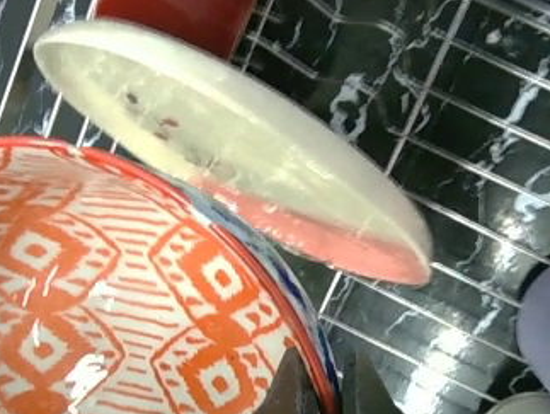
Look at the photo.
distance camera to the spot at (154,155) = 40 cm.
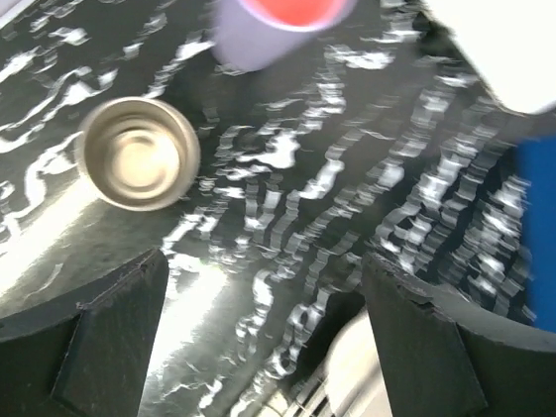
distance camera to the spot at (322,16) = 26 cm.
